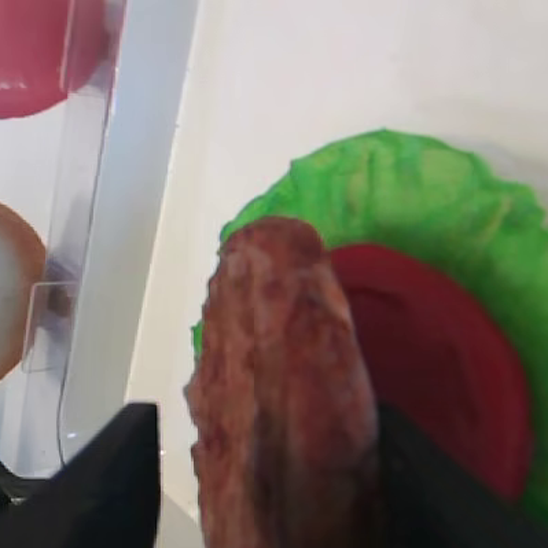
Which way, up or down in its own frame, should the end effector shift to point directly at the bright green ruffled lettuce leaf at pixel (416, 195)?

up

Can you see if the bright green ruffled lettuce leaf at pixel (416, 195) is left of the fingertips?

no

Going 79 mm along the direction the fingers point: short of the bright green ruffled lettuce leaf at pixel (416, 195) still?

no

